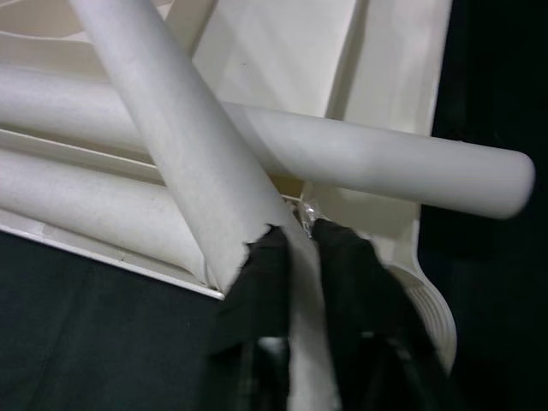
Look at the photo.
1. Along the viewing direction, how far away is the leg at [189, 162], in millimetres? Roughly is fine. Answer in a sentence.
The estimated depth of the leg at [189, 162] from the camera is 130 millimeters.
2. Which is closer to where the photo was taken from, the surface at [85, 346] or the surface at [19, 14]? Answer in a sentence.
Between the surface at [19, 14] and the surface at [85, 346], the nearer to the camera turns out to be the surface at [85, 346].
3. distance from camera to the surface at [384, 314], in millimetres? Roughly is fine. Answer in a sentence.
Along the camera's viewing axis, the surface at [384, 314] is 63 millimeters out.
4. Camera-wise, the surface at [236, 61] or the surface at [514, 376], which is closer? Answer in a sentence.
Of the surface at [514, 376] and the surface at [236, 61], the one nearer the lens is the surface at [514, 376].
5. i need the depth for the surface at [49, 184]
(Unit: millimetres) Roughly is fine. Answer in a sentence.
Seen from the camera, the surface at [49, 184] lies at a depth of 180 millimeters.
